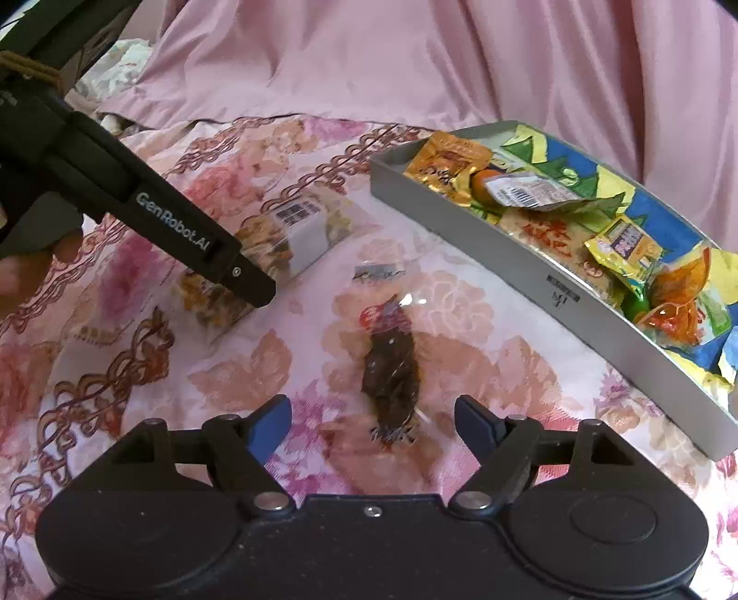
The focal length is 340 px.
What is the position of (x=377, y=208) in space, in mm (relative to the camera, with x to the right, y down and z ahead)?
(4, -87, 268)

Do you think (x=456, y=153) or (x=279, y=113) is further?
(x=279, y=113)

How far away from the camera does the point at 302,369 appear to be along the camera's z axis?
0.180 meters

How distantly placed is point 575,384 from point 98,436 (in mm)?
268

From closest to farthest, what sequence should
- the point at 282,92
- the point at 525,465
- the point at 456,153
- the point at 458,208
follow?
1. the point at 525,465
2. the point at 458,208
3. the point at 456,153
4. the point at 282,92

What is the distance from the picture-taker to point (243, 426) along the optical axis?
90mm

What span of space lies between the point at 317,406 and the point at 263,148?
0.286 meters

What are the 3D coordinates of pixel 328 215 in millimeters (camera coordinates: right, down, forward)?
(-30, -69, 226)

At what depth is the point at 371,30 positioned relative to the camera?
401 mm

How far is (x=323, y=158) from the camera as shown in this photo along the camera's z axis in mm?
323

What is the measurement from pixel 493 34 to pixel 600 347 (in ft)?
1.346

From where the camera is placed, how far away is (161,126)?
38.0cm

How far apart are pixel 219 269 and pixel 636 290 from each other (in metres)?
0.244

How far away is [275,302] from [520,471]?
17.6 centimetres

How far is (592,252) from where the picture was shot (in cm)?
19.5

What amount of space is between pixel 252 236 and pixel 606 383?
9.47 inches

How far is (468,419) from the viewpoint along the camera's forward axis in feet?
0.366

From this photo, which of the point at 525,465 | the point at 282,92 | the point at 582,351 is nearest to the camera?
the point at 525,465

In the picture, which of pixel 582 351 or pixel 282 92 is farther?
pixel 282 92

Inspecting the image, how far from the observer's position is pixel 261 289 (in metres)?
0.149

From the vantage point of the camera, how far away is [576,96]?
0.332 meters

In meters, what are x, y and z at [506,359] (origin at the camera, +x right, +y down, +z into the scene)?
(0.075, 0.023, 0.184)

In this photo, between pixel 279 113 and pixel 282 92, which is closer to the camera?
pixel 279 113
